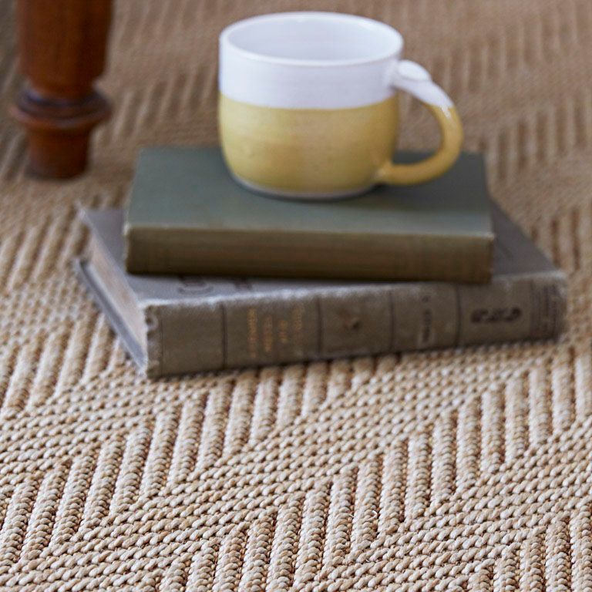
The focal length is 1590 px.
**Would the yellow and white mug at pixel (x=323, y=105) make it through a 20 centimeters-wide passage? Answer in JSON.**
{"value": true}

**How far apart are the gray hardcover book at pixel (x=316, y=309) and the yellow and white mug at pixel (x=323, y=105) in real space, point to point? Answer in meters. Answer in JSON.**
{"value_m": 0.10}

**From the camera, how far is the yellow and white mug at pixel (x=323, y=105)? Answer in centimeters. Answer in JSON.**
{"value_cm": 77}

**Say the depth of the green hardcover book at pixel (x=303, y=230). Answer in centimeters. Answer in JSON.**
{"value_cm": 76}

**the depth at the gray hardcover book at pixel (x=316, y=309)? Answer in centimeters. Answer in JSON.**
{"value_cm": 75}

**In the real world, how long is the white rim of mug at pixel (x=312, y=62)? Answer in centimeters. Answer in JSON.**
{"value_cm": 9}

